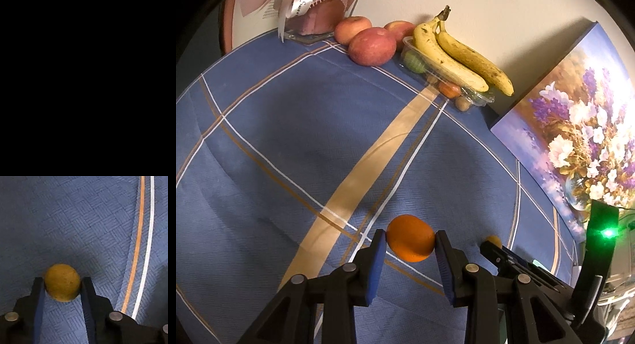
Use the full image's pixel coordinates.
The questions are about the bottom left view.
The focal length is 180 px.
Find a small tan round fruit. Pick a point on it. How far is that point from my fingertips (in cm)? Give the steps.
Where the fingertips would meet: pixel (62, 285), depth: about 12.9 cm
Small tan round fruit: pixel (62, 282), depth: about 11.4 cm
Forward = object depth - fingertip depth = 11.4 - 12.9 = -1.5 cm
Right of the fingertips: about 0.0 cm
Down from the fingertips: about -0.7 cm
Straight-line distance = sqrt(forward^2 + right^2 + down^2) = sqrt((-1.5)^2 + 0.0^2 + (-0.7)^2) = 1.7 cm
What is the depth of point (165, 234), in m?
0.131
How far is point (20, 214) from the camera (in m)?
0.152
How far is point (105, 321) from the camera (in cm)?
7.7
